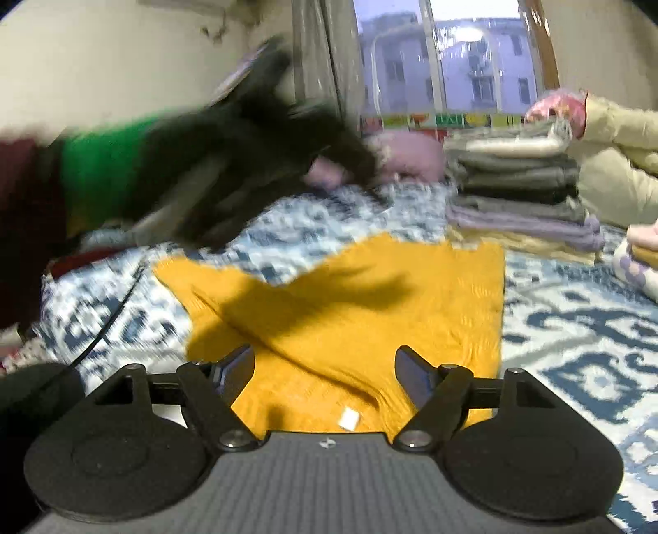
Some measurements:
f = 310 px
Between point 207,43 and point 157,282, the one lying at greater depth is point 207,43.
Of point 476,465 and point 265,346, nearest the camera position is point 476,465.
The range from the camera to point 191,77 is 1.74 m.
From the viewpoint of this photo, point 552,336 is 0.22 m away.
